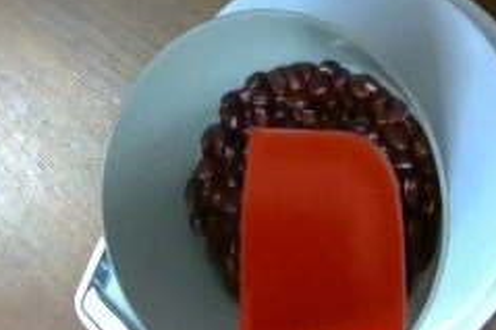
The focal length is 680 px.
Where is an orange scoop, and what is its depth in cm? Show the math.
Pixel: (324, 235)
Endpoints: (242, 271), (404, 276)
Apparent size = √((404 − 242)² + (276 − 271)²) = 162 px
True size ≈ 2.9 cm
Depth = focal length × true size ÷ apparent size = 680 × 2.9 ÷ 162 = 12.2 cm
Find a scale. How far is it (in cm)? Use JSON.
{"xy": [422, 28], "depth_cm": 22.2}
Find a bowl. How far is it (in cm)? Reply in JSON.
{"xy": [241, 44], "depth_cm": 22.7}
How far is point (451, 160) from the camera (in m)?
0.217
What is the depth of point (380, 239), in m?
0.119
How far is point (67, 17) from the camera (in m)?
0.354
